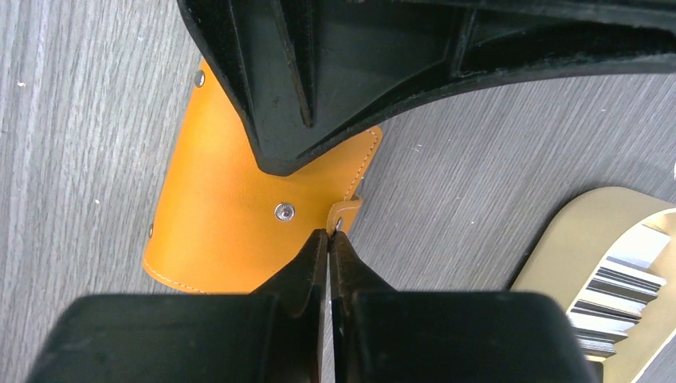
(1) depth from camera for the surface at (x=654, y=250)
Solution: Close to 228 millimetres.
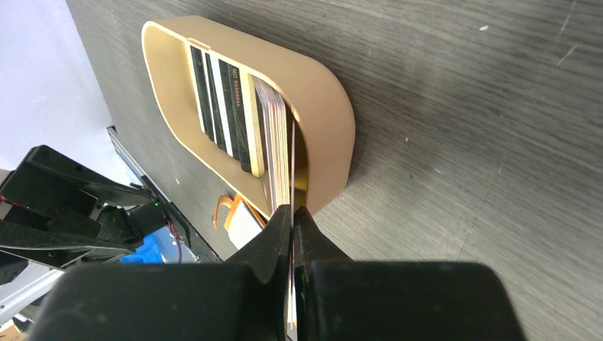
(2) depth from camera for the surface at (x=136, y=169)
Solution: Close to 731 millimetres.
